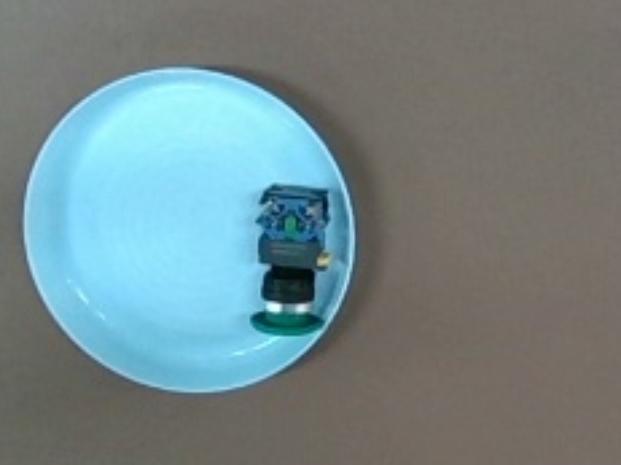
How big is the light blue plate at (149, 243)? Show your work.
True size ≈ 18.6 cm
Edges: (70, 112), (308, 349)
Size in pixels = sqrt((308 - 70)^2 + (349 - 112)^2) = 336 px
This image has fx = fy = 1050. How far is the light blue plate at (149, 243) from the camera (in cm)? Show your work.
Depth = focal length * true size / size in pixels = 1050 * 18.6 / 336 = 58.1 cm
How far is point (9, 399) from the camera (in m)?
0.614
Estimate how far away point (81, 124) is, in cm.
57.5
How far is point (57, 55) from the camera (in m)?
0.581
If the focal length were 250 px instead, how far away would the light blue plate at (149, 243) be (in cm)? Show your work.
Depth = focal length * true size / size in pixels = 250 * 18.6 / 336 = 13.8 cm
